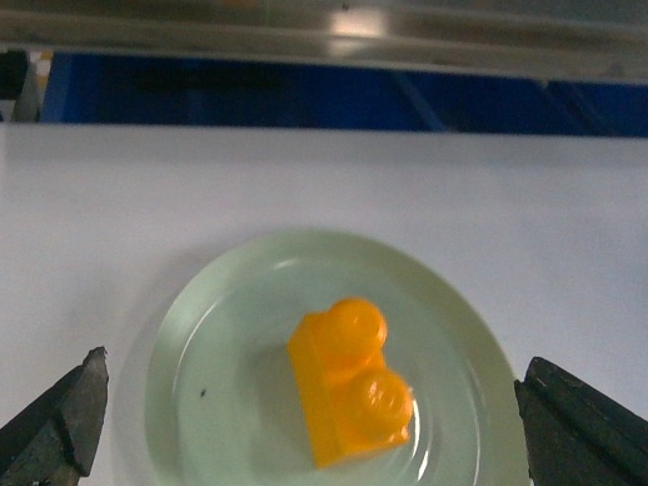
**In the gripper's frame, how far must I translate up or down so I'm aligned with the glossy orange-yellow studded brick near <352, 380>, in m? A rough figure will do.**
0.07 metres down.

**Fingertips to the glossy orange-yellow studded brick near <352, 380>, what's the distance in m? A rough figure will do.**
Approximately 0.11 metres.

